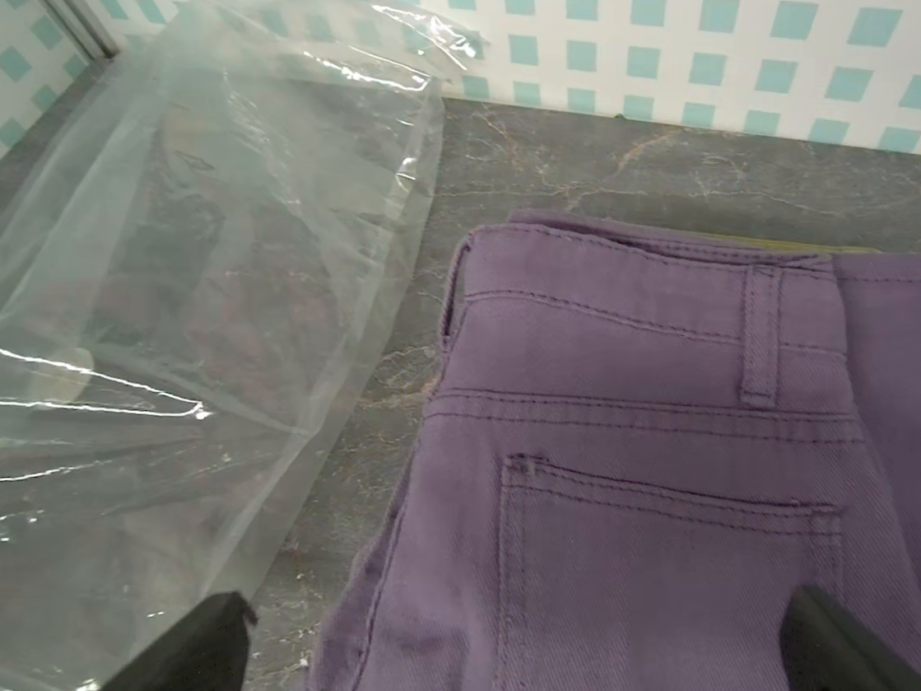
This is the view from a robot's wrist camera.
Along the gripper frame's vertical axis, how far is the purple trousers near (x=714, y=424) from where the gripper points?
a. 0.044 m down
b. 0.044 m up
a. 0.044 m down
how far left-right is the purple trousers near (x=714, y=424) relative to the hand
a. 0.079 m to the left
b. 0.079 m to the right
b. 0.079 m to the right
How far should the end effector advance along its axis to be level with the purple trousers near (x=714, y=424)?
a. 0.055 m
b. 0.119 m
b. 0.119 m
